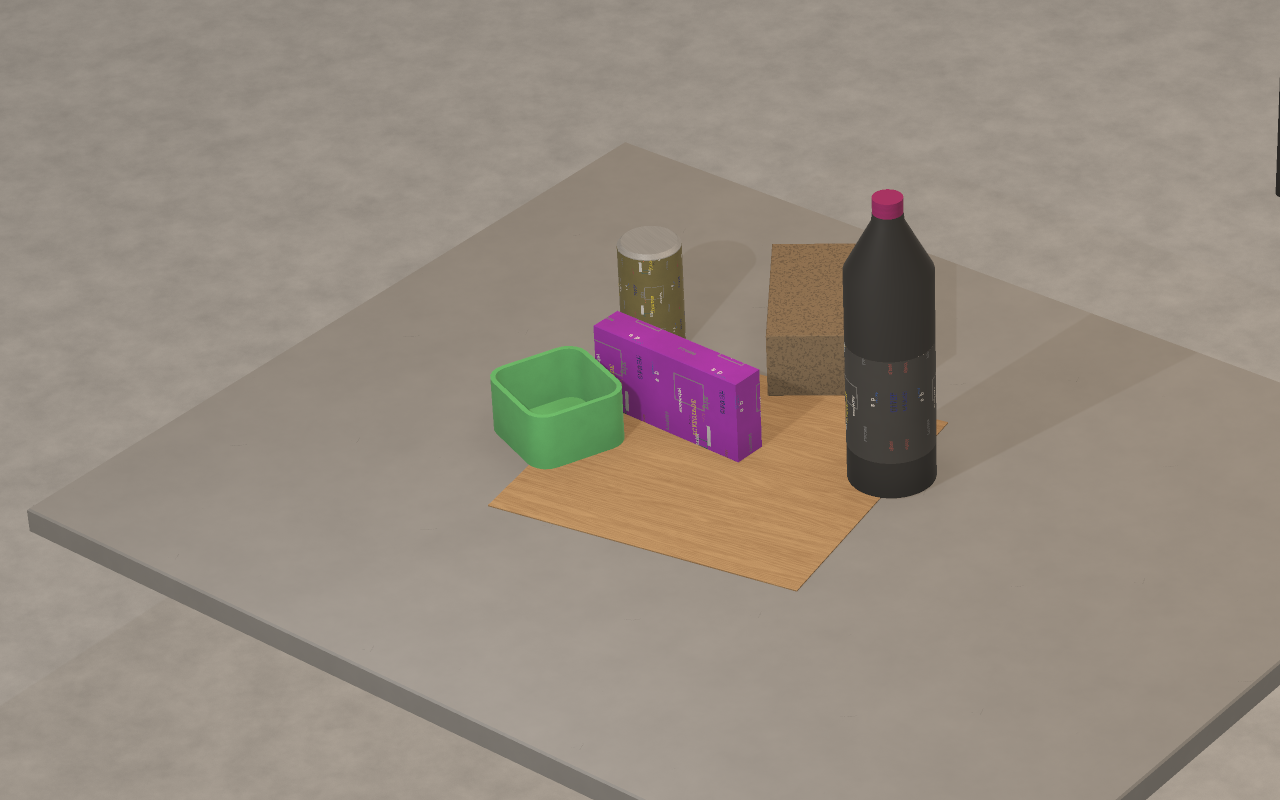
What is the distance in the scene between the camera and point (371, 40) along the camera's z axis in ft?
22.235

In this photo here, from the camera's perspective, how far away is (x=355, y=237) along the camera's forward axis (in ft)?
20.586

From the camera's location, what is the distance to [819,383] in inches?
177.78

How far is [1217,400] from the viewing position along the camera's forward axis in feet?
14.721

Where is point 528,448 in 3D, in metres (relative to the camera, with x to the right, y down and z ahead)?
(-0.110, 0.048, 4.428)

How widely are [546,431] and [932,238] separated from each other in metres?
1.880

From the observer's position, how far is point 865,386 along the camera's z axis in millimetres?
4301

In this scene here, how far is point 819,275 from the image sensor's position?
4585 millimetres

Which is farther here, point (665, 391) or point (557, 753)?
point (665, 391)

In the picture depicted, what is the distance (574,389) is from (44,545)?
4.349ft

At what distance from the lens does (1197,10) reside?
6.744m

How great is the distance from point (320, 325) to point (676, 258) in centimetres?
159.7

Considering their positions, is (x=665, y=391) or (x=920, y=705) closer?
(x=920, y=705)

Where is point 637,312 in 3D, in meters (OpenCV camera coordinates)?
(-0.003, -0.089, 4.571)

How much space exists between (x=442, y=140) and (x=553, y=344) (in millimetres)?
1906

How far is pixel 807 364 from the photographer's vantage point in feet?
14.779
